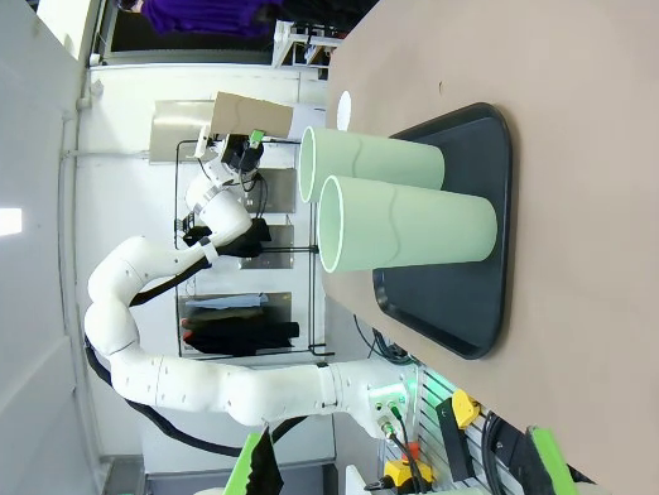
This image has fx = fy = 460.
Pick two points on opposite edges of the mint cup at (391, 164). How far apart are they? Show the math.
Physical span ≈ 17.2 cm
Edges: (298, 164), (443, 164)
Span in the image = 443 - 298 = 145 px
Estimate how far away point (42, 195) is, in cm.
274.7
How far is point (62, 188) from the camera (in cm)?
308.6
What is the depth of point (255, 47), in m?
3.815
